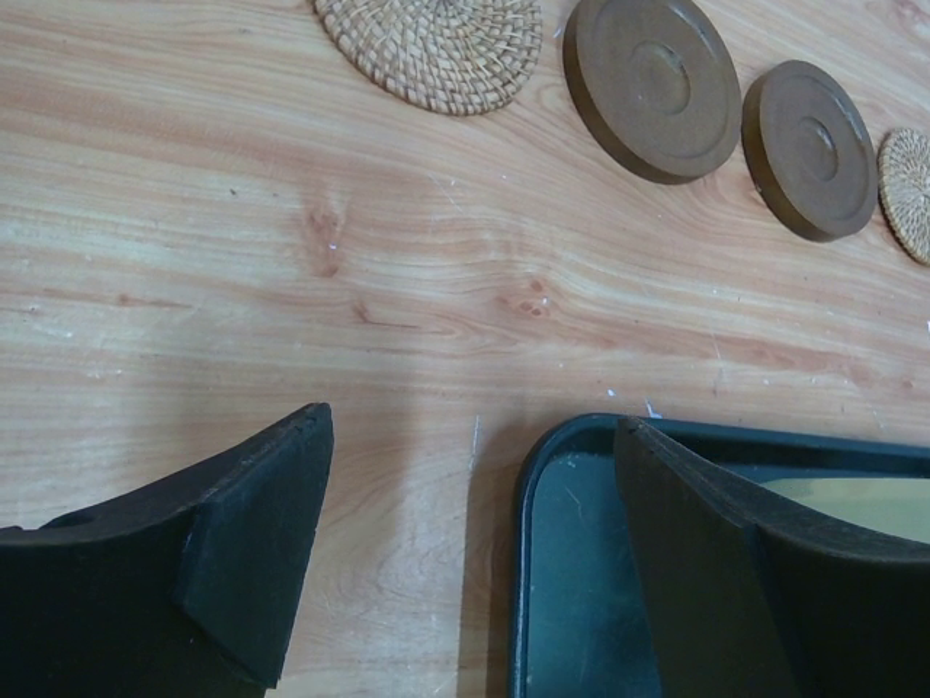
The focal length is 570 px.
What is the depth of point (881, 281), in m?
0.359
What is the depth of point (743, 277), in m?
0.304
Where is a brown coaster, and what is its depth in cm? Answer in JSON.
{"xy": [805, 137], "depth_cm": 33.3}
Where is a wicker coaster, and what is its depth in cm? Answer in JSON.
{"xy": [454, 57], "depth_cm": 23.8}
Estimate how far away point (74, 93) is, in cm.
18.0
